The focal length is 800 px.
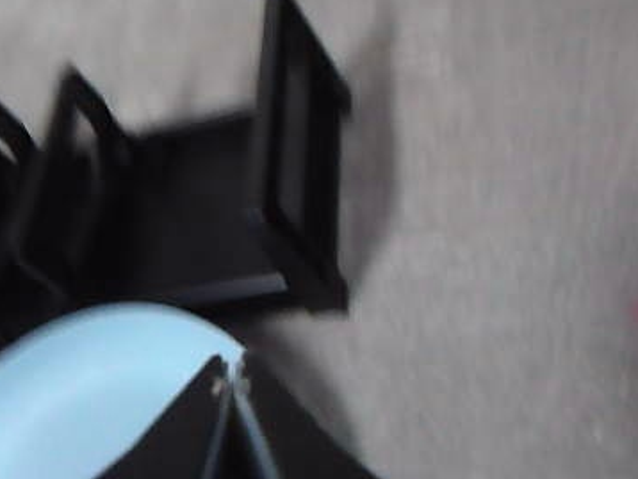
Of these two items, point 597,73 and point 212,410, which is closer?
point 212,410

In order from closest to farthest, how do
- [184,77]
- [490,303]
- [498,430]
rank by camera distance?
[498,430], [490,303], [184,77]

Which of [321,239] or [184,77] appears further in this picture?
[184,77]

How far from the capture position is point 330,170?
36.0 centimetres

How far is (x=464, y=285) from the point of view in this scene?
0.322m

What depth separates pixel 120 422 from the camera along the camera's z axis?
33.2 centimetres

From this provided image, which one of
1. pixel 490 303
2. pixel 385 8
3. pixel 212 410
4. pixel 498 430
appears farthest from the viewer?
pixel 385 8

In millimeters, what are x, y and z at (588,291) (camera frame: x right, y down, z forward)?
(96, 18, 301)

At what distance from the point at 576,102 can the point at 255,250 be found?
0.147 meters

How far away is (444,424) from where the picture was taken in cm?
29.8

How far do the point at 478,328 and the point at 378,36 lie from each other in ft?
0.545

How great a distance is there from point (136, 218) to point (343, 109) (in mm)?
116

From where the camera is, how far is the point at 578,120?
336 mm

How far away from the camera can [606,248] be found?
307 millimetres

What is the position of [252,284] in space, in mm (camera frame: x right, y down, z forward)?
(-28, 19, 335)

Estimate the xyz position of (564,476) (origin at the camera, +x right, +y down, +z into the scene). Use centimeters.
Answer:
(7.9, 7.7, 27.6)

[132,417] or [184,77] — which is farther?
[184,77]

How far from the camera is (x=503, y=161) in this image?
341 mm

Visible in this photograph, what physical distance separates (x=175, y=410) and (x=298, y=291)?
8.54 inches

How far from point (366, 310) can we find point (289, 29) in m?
0.121

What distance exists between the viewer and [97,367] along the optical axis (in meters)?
0.340

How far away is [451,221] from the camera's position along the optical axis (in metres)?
0.337
